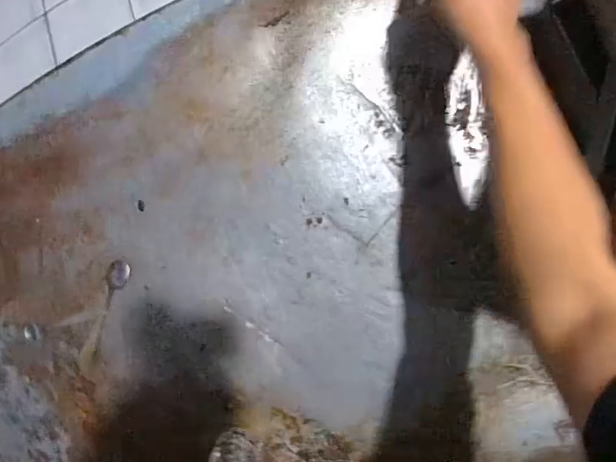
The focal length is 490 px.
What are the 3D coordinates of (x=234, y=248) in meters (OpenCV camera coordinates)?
(-0.085, 0.020, 0.554)

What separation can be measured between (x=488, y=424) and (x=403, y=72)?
449 mm

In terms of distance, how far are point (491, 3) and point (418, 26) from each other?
0.173 meters

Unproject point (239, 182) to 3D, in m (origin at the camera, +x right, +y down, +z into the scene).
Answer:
(-0.078, -0.055, 0.546)

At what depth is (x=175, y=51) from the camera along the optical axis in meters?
0.536

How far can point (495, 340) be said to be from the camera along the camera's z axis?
545mm

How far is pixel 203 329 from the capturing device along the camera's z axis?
56.8cm

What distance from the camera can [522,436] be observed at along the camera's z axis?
1.811 feet

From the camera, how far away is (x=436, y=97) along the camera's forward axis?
528 mm

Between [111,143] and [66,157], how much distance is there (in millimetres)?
70

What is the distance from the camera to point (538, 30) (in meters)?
0.517

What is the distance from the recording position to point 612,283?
0.269m

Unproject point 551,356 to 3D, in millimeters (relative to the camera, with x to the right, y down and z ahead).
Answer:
(162, 85, 287)

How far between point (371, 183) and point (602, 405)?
35.9 centimetres

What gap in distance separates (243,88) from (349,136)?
5.28 inches

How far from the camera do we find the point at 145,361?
579 millimetres

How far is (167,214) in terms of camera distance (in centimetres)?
55.5

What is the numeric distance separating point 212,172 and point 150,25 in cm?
20.3
